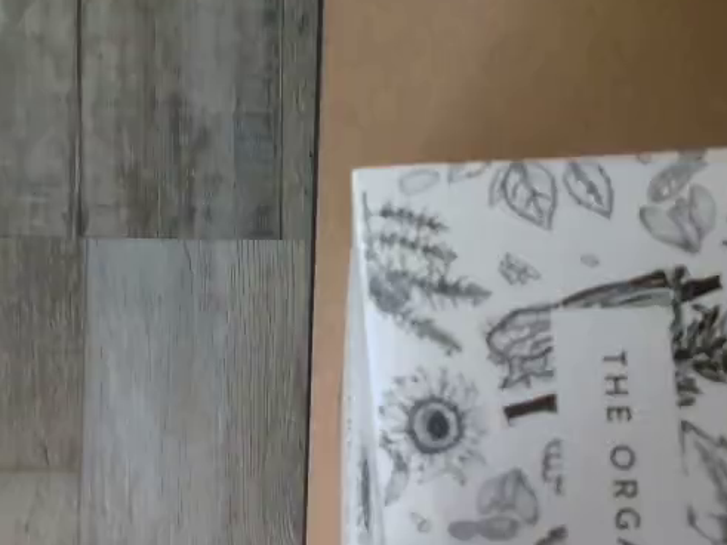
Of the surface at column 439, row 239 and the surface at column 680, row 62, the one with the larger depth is the surface at column 680, row 62.
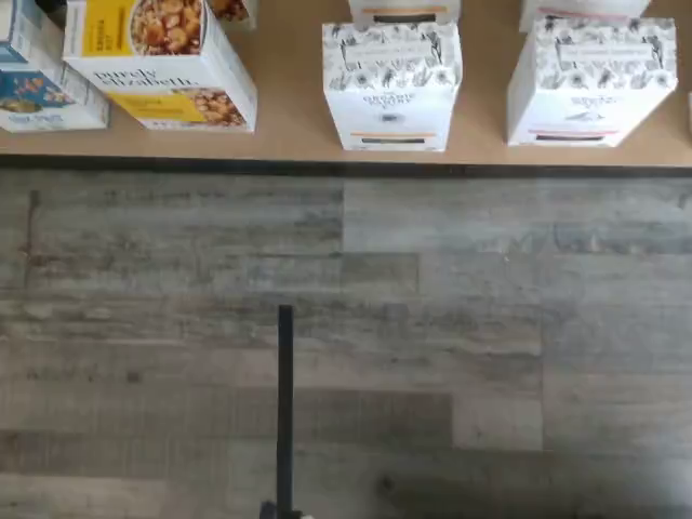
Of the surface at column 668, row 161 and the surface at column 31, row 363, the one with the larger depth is the surface at column 31, row 363.
